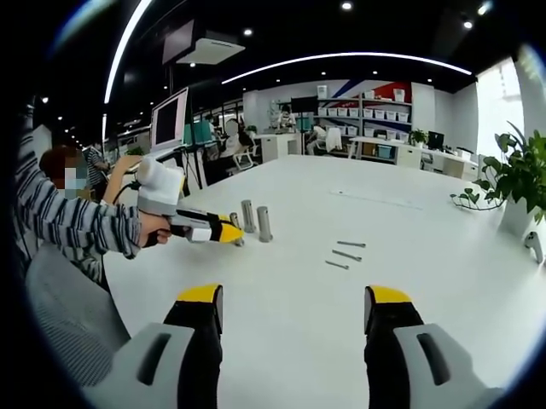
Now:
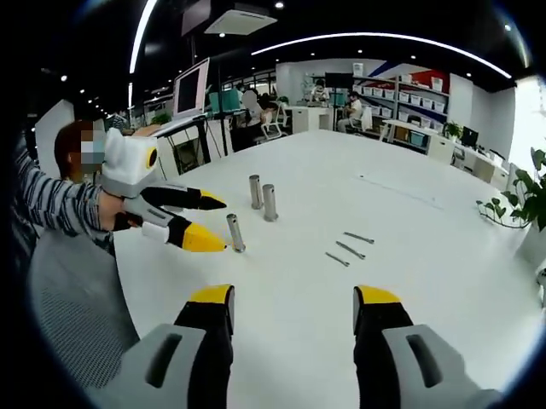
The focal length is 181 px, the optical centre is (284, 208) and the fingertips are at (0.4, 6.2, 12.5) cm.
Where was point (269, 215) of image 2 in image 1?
[264, 236]
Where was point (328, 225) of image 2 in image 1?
[320, 238]
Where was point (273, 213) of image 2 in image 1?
[268, 234]
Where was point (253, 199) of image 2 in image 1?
[246, 224]
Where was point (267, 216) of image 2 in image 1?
[262, 237]
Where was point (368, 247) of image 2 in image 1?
[361, 251]
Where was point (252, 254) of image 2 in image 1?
[253, 270]
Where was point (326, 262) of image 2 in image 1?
[326, 269]
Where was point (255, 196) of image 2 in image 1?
[247, 220]
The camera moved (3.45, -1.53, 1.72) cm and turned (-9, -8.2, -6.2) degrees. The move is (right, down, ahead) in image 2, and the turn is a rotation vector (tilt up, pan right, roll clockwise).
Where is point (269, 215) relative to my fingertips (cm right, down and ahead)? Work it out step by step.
Match in image 1: (264, 236)
Lens distortion: small
With the camera's turn undone = (264, 236) rotated by (9, 8.2, 6.2) degrees = (289, 206)
Shift in x = 289 - 269 = 20 px
Pixels from centre = 289 - 284 = 5 px
Depth = (focal length × move right - pixels from centre × move ahead) / shift = (181 × 3.45 - 5 × 1.72) / 20 = (624.45 - 8.6) / 20 = 615.85 / 20 = 30.8 cm
Right of the camera = (x - centre x) × depth / focal length = (269 - 284) × 30.8 / 181 = -2.6 cm
Down from the camera = (y - centre y) × depth / focal length = (215 - 208) × 30.8 / 181 = 1.2 cm
From the fingertips = (right, down, depth) - fingertips = (-2.6, 1.2, 30.8) - (0.4, 6.2, 12.5) = (-3.0, -5.0, 18.3) cm
Would the fingertips close on that exact spot? no
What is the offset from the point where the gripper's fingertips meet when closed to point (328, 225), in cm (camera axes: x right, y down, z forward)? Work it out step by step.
Match in image 1: (320, 238)
Lens distortion: small
With the camera's turn undone = (320, 238) rotated by (9, 8.2, 6.2) degrees = (345, 215)
Shift in x = 345 - 328 = 17 px
Pixels from centre = 345 - 284 = 61 px
Depth = (focal length × move right - pixels from centre × move ahead) / shift = (181 × 3.45 - 61 × 1.72) / 17 = (624.45 - 104.92) / 17 = 519.53 / 17 = 30.6 cm
Right of the camera ≈ 7.7 cm
Down from the camera ≈ 3.0 cm
From the fingertips = (right, down, depth) - fingertips = (7.7, 3.0, 30.6) - (0.4, 6.2, 12.5) = (7.3, -3.2, 18.1) cm
Would the fingertips close on that exact spot? no
